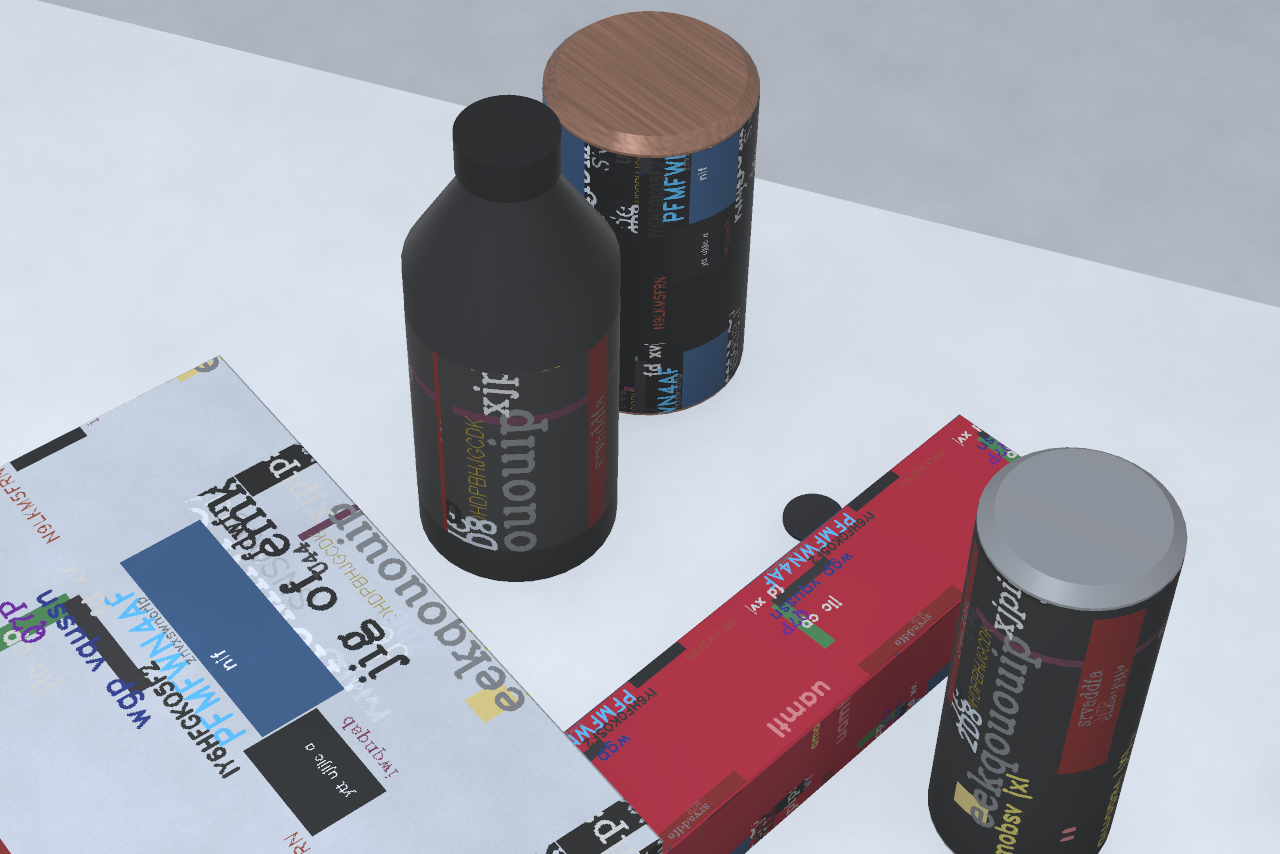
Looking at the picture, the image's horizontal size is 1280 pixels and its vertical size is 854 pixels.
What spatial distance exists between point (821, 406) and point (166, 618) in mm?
244

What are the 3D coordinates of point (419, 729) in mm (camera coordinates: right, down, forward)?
(-59, 81, 692)

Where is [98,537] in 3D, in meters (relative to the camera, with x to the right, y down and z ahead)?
(-0.154, 0.031, 0.735)

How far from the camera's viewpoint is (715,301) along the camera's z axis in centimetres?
81.7

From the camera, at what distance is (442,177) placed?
926 millimetres

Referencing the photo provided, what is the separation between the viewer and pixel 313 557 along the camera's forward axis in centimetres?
73.1

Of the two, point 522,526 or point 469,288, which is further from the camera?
point 522,526

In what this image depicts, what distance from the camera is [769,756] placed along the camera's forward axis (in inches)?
28.14

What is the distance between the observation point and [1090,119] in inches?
75.90

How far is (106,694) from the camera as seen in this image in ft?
2.291

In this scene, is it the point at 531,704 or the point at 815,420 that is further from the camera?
the point at 815,420

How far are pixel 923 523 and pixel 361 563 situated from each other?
0.169m

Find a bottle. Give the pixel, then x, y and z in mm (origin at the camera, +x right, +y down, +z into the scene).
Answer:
(513, 352), at (-36, -21, 726)

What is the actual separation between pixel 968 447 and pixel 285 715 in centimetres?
23.1

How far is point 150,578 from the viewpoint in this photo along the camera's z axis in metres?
0.725

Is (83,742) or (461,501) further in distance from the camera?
(461,501)

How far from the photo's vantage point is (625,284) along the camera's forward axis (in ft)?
2.629

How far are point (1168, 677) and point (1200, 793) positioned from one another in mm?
42
